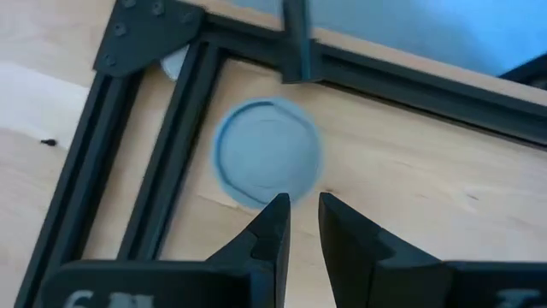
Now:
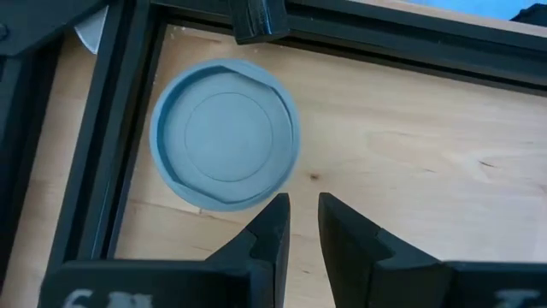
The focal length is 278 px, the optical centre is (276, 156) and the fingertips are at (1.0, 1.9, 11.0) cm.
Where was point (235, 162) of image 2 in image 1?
[270, 175]
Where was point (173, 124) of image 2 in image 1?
[228, 140]
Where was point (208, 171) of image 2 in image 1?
[249, 178]
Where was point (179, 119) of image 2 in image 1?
[233, 137]
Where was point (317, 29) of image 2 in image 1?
[346, 77]
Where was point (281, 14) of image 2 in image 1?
[318, 65]
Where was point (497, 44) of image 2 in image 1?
[491, 104]
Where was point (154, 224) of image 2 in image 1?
[201, 213]
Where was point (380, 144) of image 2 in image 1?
[388, 170]
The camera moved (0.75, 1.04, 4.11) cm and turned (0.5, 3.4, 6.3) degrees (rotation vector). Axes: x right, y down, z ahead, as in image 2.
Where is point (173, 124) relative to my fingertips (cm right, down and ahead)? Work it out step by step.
In image 1: (228, 140)
Lens distortion: small
Without the rotation = (228, 140) rotated by (-0.5, -3.4, -6.3) degrees = (210, 149)
Disparity in x = 210 − 173 = 37 px
Pixels from centre = 210 − 276 = -66 px
Depth = (focal length × move right − pixels from centre × move ahead) / disparity = (278 × 0.75 − (-66) × 4.11) / 37 = (208.5 − (-271.26)) / 37 = 479.76 / 37 = 13.0 cm
Right of the camera = (x − centre x) × depth / focal length = (173 − 276) × 13.0 / 278 = -4.8 cm
Down from the camera = (y − centre y) × depth / focal length = (124 − 156) × 13.0 / 278 = -1.5 cm
Offset = (right, down, depth) − fingertips = (-4.8, -1.5, 13.0) − (1.0, 1.9, 11.0) = (-5.8, -3.4, 2.0) cm
Would the fingertips close on that exact spot? no
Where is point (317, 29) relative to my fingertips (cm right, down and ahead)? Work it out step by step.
In image 1: (346, 77)
Lens distortion: small
Without the rotation = (346, 77) rotated by (-0.5, -3.4, -6.3) degrees = (320, 74)
Disparity in y = 74 − 29 = 45 px
Pixels from centre = 74 − 156 = -82 px
Depth = (focal length × move down − pixels from centre × move ahead) / disparity = (278 × 1.04 − (-82) × 4.11) / 45 = (289.12 − (-337.02)) / 45 = 626.14 / 45 = 13.9 cm
Right of the camera = (x − centre x) × depth / focal length = (317 − 276) × 13.9 / 278 = 2.0 cm
Down from the camera = (y − centre y) × depth / focal length = (29 − 156) × 13.9 / 278 = -6.3 cm
Offset = (right, down, depth) − fingertips = (2.0, -6.3, 13.9) − (1.0, 1.9, 11.0) = (1.0, -8.2, 2.9) cm
Would the fingertips close on that exact spot? no
